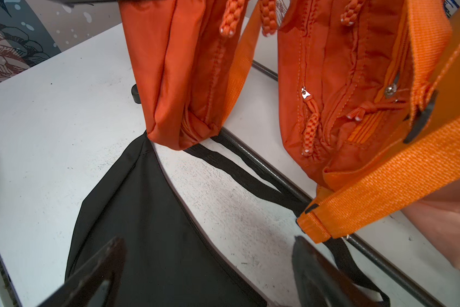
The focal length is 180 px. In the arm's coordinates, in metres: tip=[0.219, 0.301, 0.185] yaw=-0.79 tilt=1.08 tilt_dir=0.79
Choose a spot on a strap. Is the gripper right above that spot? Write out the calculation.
Strap: at (281, 198)
Spot straight below the gripper: (210, 265)
Offset right in the image: about 0.104 m
Offset up in the image: about 0.079 m
Image right, in the arm's axes = (cos(yaw), sin(yaw)) = (cos(-0.79), sin(-0.79)) = (0.704, -0.710)
Image up, in the arm's axes = (-sin(yaw), cos(yaw)) = (0.710, 0.704)
Move = offset right * image right + offset up * image up = 0.104 * (0.704, -0.710) + 0.079 * (0.710, 0.704) = (0.129, -0.018) m
Goal = tip + move = (0.219, 0.301) + (0.129, -0.018) = (0.348, 0.283) m
Length of the move = sqrt(0.129^2 + (-0.018)^2) = 0.130 m
Lined up (within 0.02 m)? 0.130 >= 0.02, so no
